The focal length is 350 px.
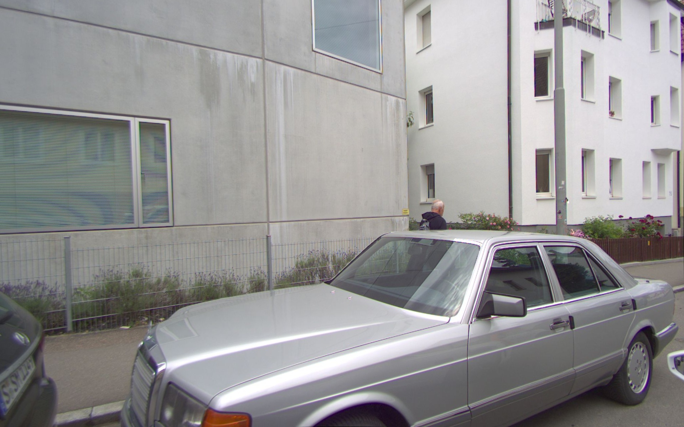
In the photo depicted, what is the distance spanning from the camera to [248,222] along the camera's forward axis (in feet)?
20.9

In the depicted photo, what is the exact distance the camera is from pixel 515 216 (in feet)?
37.9

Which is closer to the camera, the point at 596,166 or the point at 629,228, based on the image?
the point at 629,228

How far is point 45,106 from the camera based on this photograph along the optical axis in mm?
4922

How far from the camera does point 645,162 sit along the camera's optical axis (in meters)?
16.3

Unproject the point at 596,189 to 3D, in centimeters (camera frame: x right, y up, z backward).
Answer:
(892, 91, -1242)

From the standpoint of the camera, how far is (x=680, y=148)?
20.5 metres

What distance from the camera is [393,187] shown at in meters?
8.83

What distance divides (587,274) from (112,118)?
6402 millimetres

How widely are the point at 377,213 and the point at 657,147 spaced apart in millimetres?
16130

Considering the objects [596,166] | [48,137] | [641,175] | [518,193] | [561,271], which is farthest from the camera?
[641,175]

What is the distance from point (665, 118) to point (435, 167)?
1128 centimetres

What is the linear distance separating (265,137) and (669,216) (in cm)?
2551

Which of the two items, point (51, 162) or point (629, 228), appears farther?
point (51, 162)

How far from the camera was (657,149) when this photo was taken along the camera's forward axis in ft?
53.9

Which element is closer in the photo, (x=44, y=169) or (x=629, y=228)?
(x=629, y=228)

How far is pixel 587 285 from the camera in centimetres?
316

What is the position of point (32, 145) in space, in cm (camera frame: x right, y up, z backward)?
(-1302, 282, -1464)

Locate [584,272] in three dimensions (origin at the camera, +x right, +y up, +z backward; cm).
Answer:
(221, -50, -323)

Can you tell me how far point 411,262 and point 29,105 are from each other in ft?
18.0

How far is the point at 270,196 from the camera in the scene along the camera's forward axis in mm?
6563

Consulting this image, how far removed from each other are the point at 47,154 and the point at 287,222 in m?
14.1

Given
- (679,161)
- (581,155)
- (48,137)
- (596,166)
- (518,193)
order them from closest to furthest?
(518,193) < (581,155) < (596,166) < (48,137) < (679,161)
